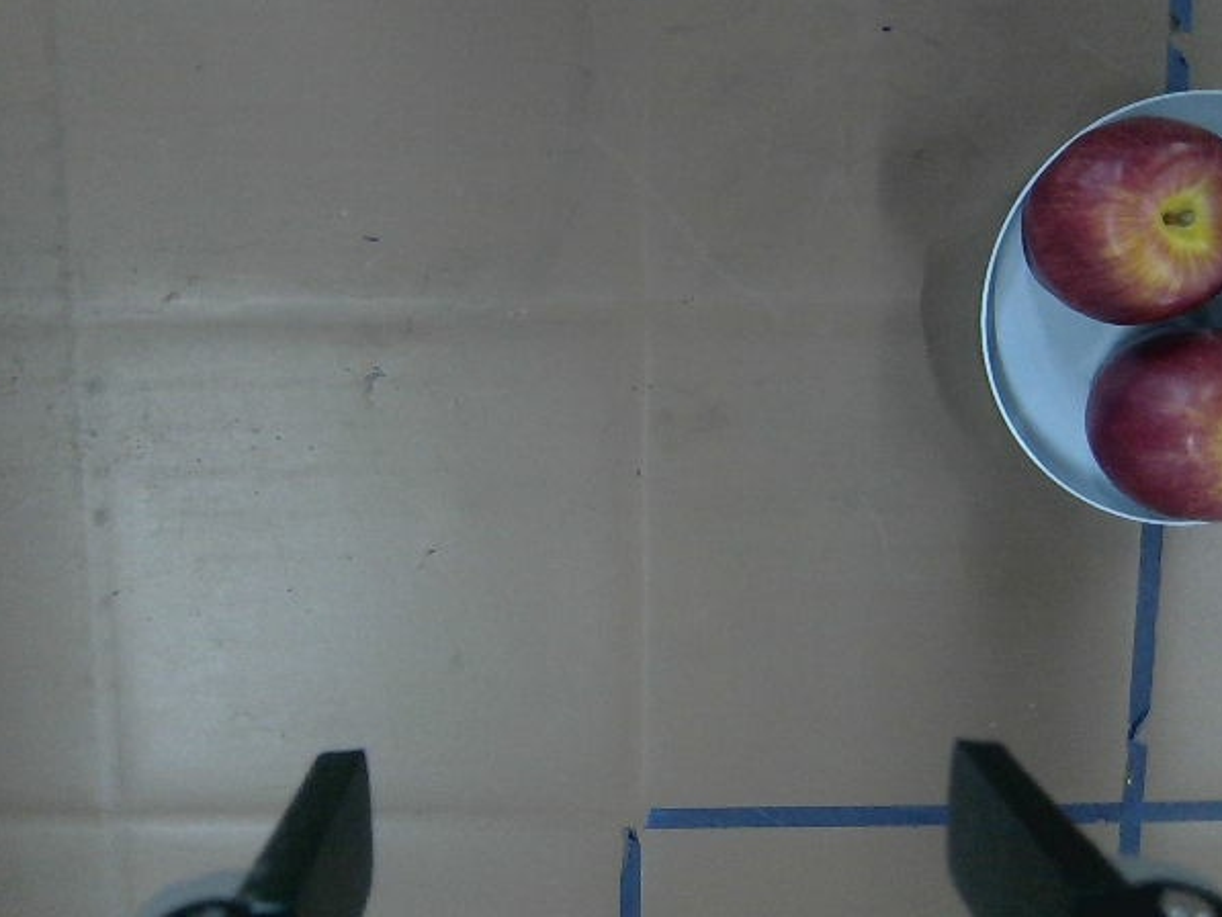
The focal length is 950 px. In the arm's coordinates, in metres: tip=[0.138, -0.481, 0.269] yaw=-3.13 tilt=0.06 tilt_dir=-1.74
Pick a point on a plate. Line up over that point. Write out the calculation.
Plate: pixel (1020, 365)
Going straight down, the gripper lands at: (609, 528)
Error right in the picture ≈ 0.181 m
Error up in the picture ≈ 0.070 m
Picture right, in the arm's axes = (cos(yaw), sin(yaw)) = (cos(-3.13), sin(-3.13)) = (-1.000, -0.012)
Picture up, in the arm's axes = (-sin(yaw), cos(yaw)) = (0.012, -1.000)
Move = error right × picture right + error up × picture up = 0.181 × (-1.000, -0.012) + 0.070 × (0.012, -1.000) = (-0.180, -0.072) m
Target = tip + move = (0.138, -0.481) + (-0.180, -0.072) = (-0.042, -0.553) m
Distance to move = √((-0.180)² + (-0.072)²) = 0.194 m
Lined up before the move (within 0.02 m)? 0.194 ≥ 0.02, so no
